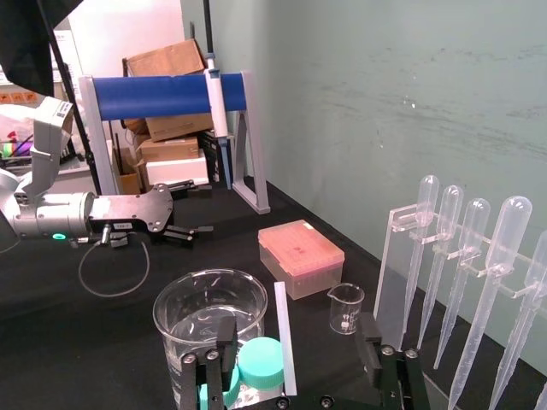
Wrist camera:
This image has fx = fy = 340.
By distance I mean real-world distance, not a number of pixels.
[request] The point at <2, 107> and the point at <426, 318>: distance?
[reply] Just about 1.61 meters.
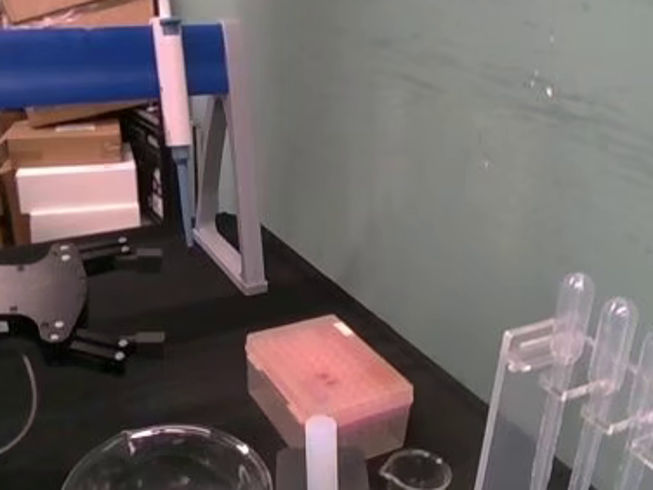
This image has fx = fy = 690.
[request] The rod located at <320, 487> and the point at <362, 331>: distance?
[reply] Just about 0.52 meters.
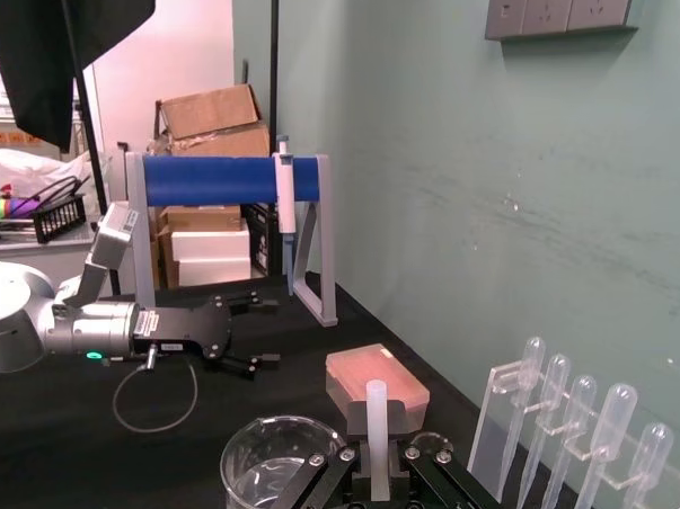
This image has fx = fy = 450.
[request] The stirring rod located at <376, 430> and the point at <250, 214>: distance?
[reply] Just about 1.92 meters.
